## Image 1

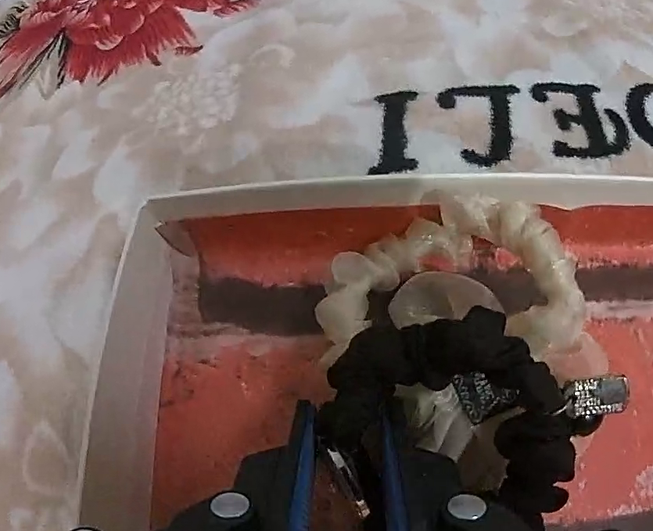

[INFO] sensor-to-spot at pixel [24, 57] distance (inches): 11.3
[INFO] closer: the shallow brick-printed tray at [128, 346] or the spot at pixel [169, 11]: shallow brick-printed tray at [128, 346]
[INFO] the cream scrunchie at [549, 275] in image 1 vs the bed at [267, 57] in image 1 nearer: cream scrunchie
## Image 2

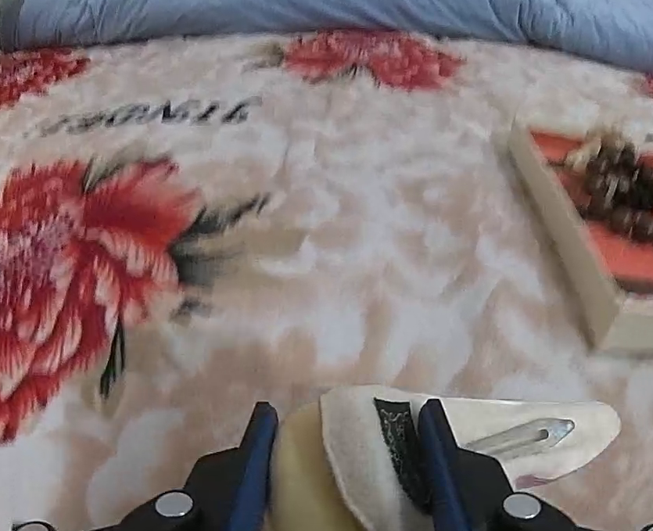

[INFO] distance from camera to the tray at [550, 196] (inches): 11.7
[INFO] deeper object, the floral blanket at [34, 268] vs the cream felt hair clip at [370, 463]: floral blanket
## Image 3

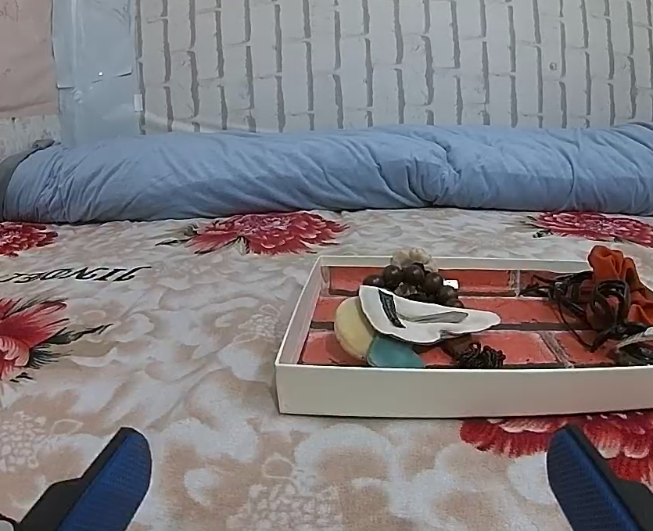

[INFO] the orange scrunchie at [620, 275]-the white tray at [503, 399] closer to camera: white tray
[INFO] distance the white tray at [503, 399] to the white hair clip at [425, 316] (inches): 4.2
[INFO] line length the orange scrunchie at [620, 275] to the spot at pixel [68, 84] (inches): 56.4
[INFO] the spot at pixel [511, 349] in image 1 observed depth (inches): 3.8
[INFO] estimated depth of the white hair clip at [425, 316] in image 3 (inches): 14.2
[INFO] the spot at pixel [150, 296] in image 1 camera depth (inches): 5.5
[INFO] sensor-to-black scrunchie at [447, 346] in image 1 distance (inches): 3.9
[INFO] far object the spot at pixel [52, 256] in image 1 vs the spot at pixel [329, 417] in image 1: spot at pixel [52, 256] in image 1
